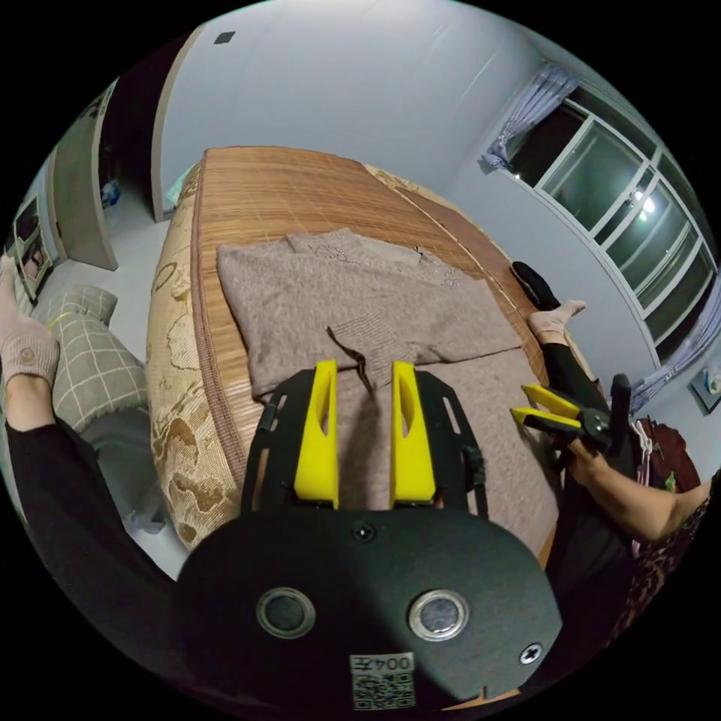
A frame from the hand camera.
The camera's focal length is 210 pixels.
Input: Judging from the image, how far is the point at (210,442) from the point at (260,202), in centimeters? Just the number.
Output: 49.4
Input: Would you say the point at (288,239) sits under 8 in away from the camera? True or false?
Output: False.
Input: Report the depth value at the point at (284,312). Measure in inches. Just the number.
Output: 9.2
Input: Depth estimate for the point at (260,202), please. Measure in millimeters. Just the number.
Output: 359
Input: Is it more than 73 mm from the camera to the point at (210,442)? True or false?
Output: True.
